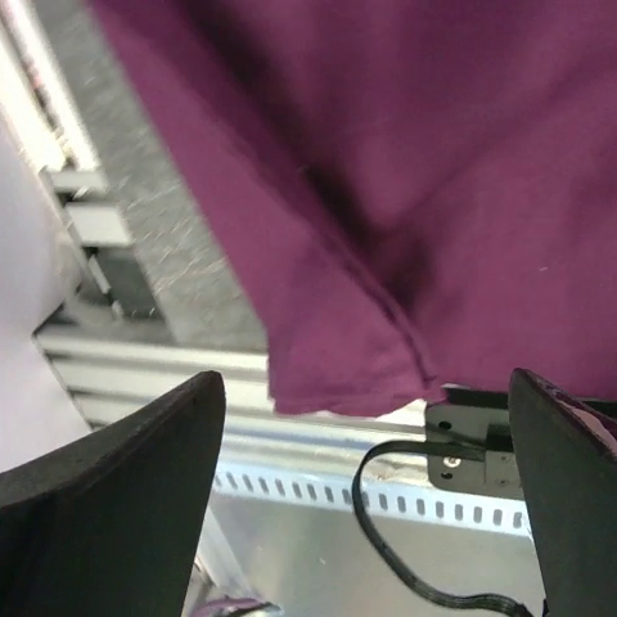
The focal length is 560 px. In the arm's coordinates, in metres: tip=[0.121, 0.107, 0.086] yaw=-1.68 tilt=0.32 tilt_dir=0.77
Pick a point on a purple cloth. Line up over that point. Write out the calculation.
Purple cloth: pixel (572, 189)
Going straight down, the gripper lands at: (415, 234)
Gap right in the image ≈ 0.051 m
Gap up in the image ≈ 0.024 m
Image right, in the arm's axes = (cos(yaw), sin(yaw)) = (cos(-1.68), sin(-1.68)) = (-0.109, -0.994)
Image up, in the arm's axes = (-sin(yaw), cos(yaw)) = (0.994, -0.109)
Move = gap right × image right + gap up × image up = 0.051 × (-0.109, -0.994) + 0.024 × (0.994, -0.109) = (0.018, -0.053) m
Goal = tip + move = (0.121, 0.107) + (0.018, -0.053) = (0.139, 0.054) m
Distance to move = √(0.018² + (-0.053)²) = 0.056 m
Lined up before the move (within 0.02 m)? 0.056 ≥ 0.02, so no
